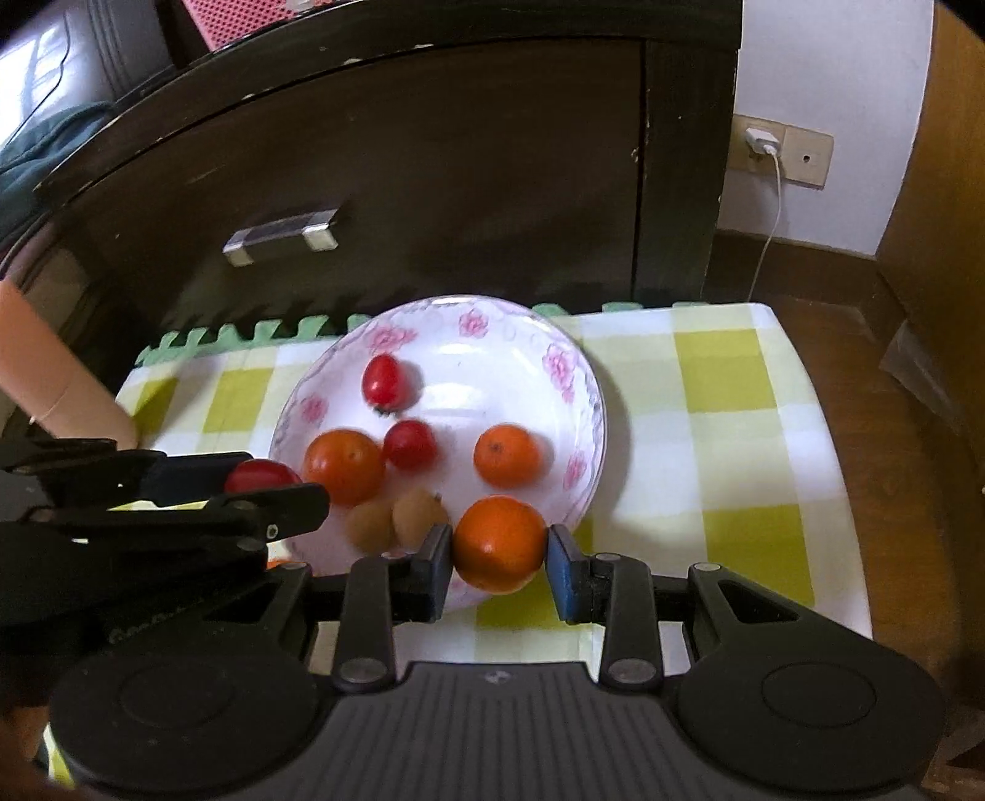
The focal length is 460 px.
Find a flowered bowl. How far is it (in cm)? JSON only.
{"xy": [556, 345], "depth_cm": 24.5}
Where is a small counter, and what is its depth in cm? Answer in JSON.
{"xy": [726, 394], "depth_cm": 24.3}
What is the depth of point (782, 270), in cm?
63.8
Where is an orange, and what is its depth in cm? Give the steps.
Pixel: (500, 543)
Endpoints: (500, 496), (500, 594)
Size in pixels = 594 − 496 = 98 px
Real size ≈ 3.0 cm
Distance = focal length × real size / size in pixels = 460 × 3.0 / 98 = 14.1 cm
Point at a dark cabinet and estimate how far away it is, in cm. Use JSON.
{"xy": [431, 185], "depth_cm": 24.0}
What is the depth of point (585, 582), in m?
0.100
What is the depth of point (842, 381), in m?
0.576
